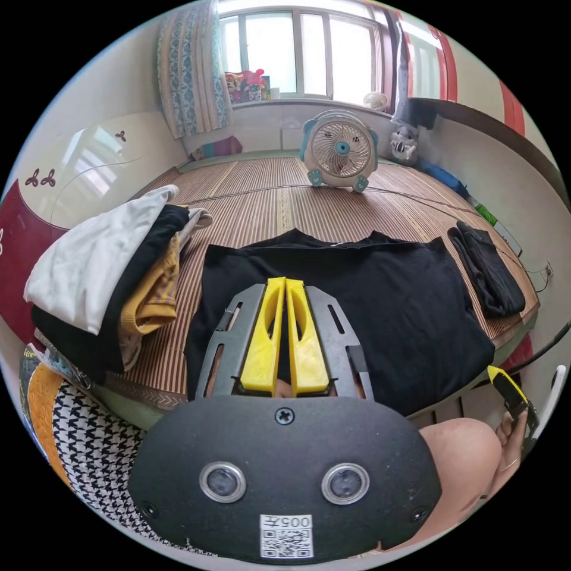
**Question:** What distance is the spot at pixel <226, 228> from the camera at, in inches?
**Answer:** 17.4 inches

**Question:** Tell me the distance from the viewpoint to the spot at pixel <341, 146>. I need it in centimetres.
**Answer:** 46.8 centimetres

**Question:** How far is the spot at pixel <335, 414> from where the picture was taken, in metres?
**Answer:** 0.046 metres

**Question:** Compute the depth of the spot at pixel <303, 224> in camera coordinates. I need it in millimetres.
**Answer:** 432 millimetres

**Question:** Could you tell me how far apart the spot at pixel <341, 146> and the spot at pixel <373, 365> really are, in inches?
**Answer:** 27.4 inches

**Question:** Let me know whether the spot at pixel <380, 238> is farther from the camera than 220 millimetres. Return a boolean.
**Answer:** true

